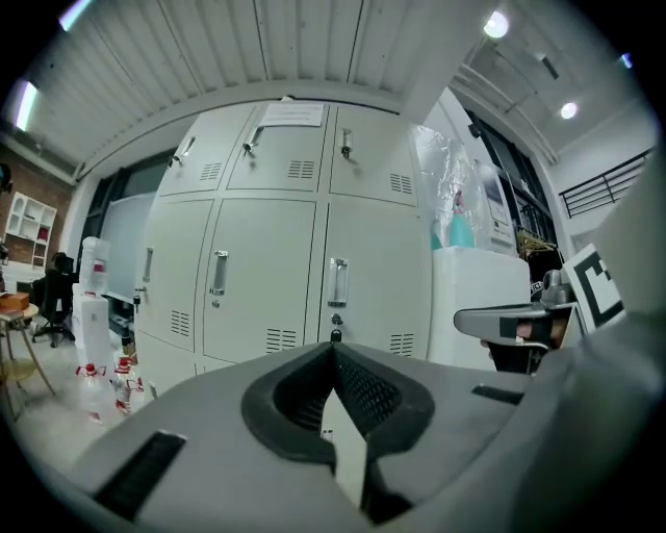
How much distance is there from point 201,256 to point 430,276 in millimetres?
590

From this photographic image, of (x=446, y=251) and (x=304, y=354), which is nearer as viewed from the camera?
(x=304, y=354)

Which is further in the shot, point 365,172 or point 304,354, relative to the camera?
point 365,172

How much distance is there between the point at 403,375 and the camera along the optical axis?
62 mm

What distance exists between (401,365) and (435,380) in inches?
0.79

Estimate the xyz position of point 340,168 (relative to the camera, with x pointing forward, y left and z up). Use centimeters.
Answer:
(39.4, -2.1, 27.6)

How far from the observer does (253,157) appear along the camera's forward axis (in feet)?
1.242

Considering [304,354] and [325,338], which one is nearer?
[304,354]

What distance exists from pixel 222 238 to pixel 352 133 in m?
0.502

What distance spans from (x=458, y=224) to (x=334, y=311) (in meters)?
0.468

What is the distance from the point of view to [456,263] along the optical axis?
33.9cm

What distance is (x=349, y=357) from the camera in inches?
3.34

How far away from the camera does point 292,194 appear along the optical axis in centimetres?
37.0

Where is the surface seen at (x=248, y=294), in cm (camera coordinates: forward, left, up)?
(32.8, 19.1, -6.0)

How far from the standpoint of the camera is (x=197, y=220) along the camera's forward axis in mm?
339

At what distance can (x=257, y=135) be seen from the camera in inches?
15.46

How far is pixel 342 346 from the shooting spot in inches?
3.92

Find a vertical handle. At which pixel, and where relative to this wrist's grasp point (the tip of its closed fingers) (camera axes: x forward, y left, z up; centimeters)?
(338,280), offset (23.9, -0.5, 2.4)
